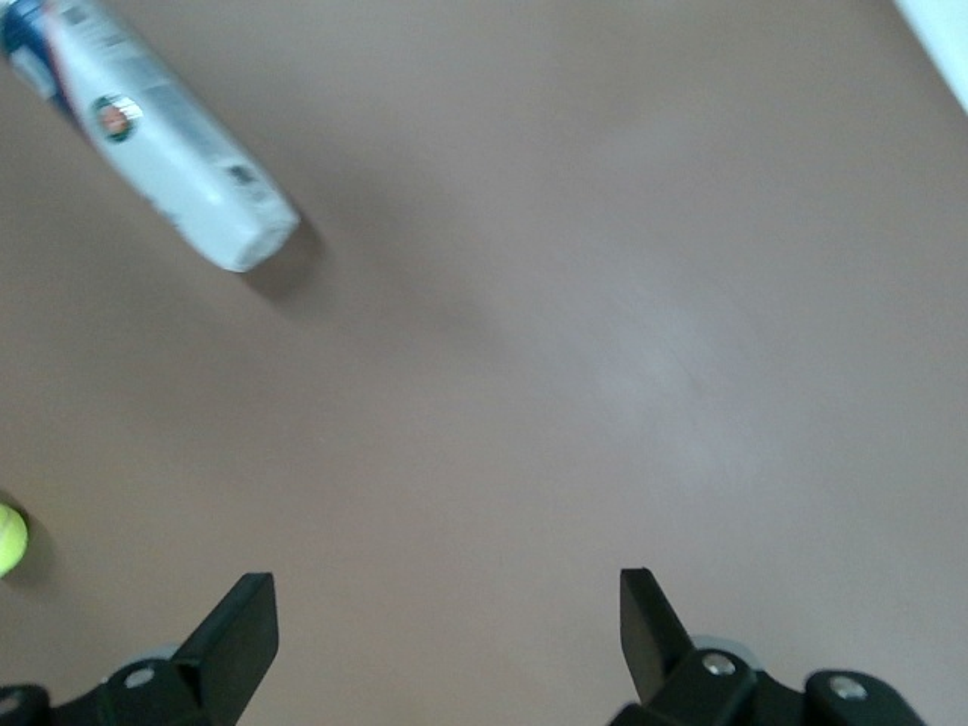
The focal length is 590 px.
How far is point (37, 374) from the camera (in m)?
0.504
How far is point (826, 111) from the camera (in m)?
0.435
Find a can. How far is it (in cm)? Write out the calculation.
Pixel: (167, 144)
Edge pixels: (106, 159), (182, 83)
Span in the image = √((182 - 106)² + (159 - 83)²) = 107 px
Physical span ≈ 7.2 cm
Depth = focal length · physical span / span in the image = 590 · 7.2 / 107 = 39.7 cm
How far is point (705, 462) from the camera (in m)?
0.495
